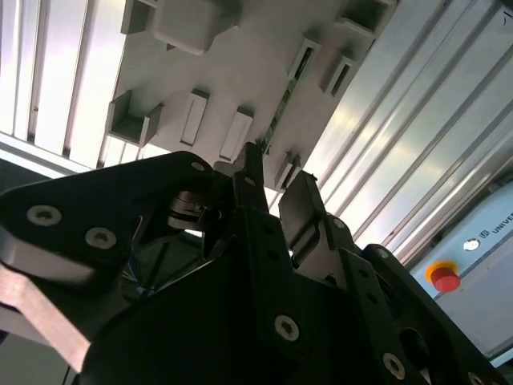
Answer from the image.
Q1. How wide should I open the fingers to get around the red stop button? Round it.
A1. 3 cm.

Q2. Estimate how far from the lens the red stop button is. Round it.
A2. 36 cm.

